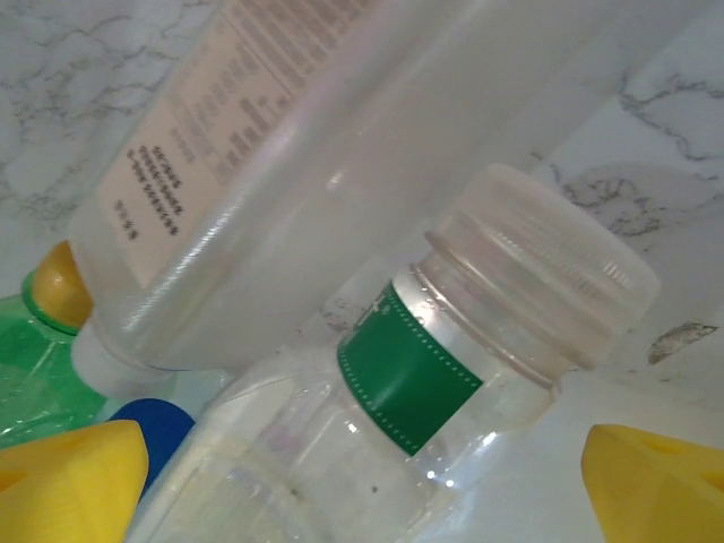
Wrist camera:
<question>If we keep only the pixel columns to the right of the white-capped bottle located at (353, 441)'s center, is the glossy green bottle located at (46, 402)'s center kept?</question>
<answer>no</answer>
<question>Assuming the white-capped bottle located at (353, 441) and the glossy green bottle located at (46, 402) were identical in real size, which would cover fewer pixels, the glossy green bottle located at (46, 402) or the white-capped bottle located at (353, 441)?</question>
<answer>the glossy green bottle</answer>
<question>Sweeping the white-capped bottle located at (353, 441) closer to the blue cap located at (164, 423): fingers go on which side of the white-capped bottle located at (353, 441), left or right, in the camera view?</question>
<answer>right</answer>
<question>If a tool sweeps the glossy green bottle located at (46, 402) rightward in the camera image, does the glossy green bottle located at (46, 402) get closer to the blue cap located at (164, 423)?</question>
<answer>yes</answer>
